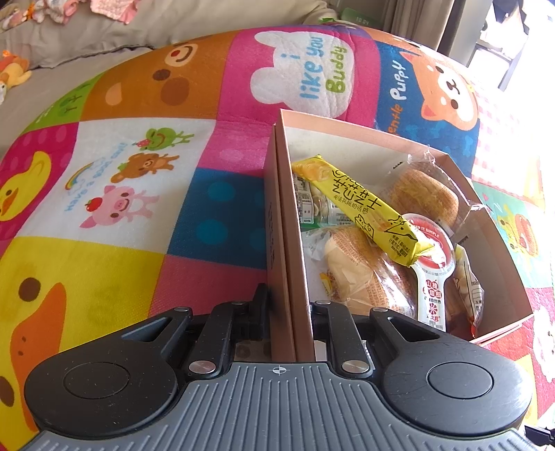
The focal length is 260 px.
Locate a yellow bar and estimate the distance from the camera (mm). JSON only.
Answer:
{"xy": [361, 208], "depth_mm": 167}

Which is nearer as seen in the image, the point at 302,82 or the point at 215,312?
the point at 215,312

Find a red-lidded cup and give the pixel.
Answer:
(434, 250)

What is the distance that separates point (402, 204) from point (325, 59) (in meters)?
0.21

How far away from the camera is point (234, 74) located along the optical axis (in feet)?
0.88

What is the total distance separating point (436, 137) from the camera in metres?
0.31

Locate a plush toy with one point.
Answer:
(14, 73)

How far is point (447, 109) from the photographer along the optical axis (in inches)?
11.84

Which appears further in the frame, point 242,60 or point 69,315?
point 242,60

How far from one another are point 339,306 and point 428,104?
1.144 feet

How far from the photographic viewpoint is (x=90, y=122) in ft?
0.83

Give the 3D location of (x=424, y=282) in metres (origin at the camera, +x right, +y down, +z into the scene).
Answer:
(0.094, 0.034, 0.148)

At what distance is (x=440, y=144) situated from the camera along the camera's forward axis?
31.7 centimetres

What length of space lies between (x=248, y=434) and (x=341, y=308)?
0.06 m

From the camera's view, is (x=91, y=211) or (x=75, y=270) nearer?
(x=75, y=270)

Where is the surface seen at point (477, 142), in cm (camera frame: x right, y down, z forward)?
(32.5, -14.3, 31.8)

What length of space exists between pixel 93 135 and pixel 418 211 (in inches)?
15.04

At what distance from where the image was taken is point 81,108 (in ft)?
0.81

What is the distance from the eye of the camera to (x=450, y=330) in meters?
0.15

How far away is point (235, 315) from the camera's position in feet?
0.30
